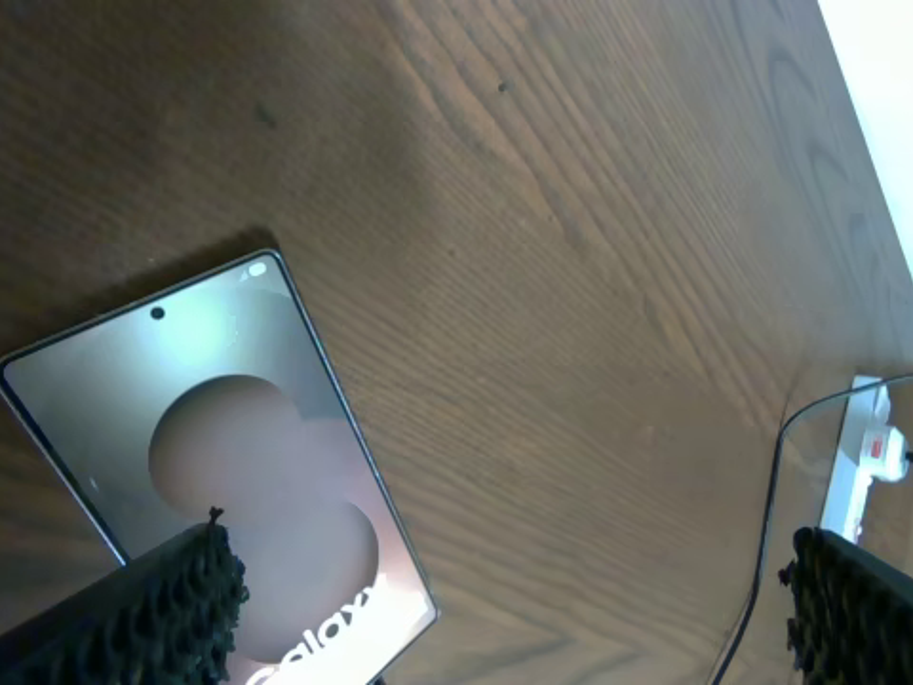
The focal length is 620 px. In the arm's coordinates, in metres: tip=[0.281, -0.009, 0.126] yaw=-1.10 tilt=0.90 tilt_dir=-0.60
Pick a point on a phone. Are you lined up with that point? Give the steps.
Phone: pixel (179, 408)
Where the gripper would land if lowered vertically: (206, 435)
Error right in the image ~ -0.007 m
Error up in the image ~ 0.008 m
Image right, in the arm's axes = (cos(yaw), sin(yaw)) = (cos(-1.10), sin(-1.10)) = (0.454, -0.891)
Image up, in the arm's axes = (-sin(yaw), cos(yaw)) = (0.891, 0.454)
Move = error right * image right + error up * image up = -0.007 * (0.454, -0.891) + 0.008 * (0.891, 0.454) = (0.004, 0.010) m
Goal = tip + move = (0.281, -0.009) + (0.004, 0.010) = (0.285, 0.001) m
Distance to move = sqrt(0.004**2 + 0.010**2) = 0.011 m
Lined up (within 0.02 m)? 0.011 < 0.02, so yes
